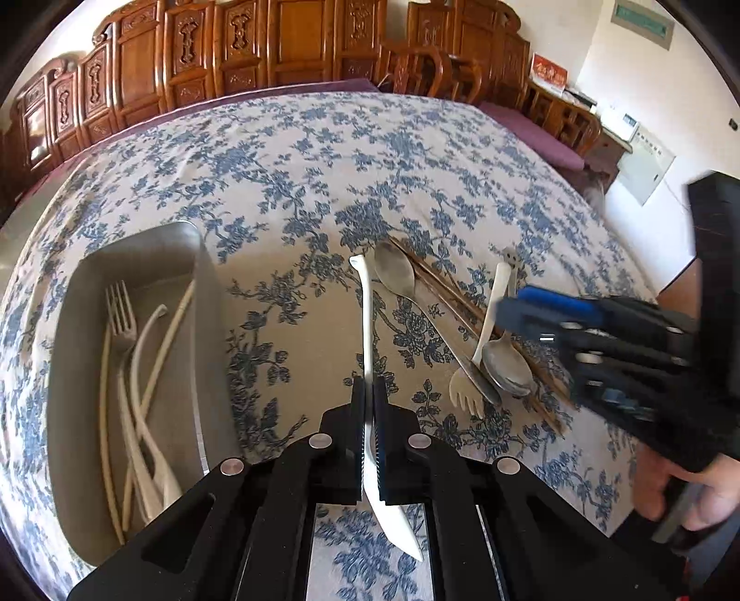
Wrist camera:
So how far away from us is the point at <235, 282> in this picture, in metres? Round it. 0.20 metres.
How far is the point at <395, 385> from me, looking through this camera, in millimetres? 174 millimetres.
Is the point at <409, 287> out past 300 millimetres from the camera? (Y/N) N.
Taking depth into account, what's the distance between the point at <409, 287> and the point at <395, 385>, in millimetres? 78 millimetres.
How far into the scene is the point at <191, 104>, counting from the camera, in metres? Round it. 0.75 metres.
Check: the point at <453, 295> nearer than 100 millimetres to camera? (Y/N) N.
